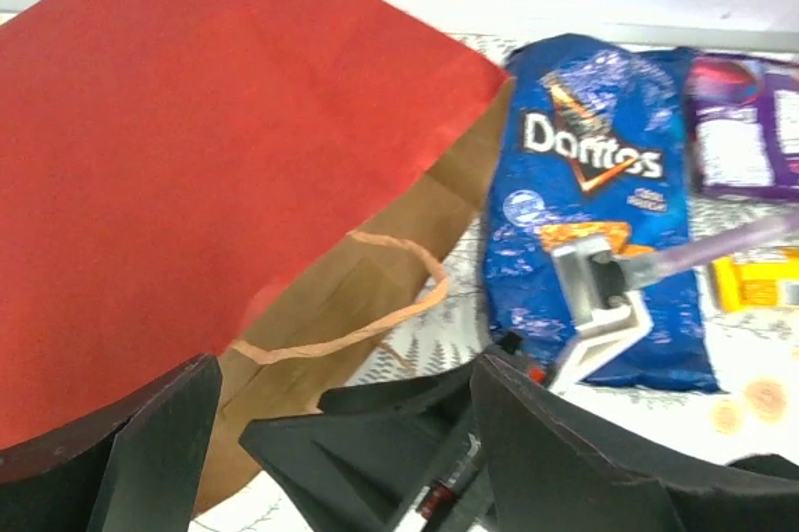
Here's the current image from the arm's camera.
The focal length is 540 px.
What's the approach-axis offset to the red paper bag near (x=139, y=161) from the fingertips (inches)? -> About 5.2 in
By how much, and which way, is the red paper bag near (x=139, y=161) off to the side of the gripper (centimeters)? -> 9.9 cm left
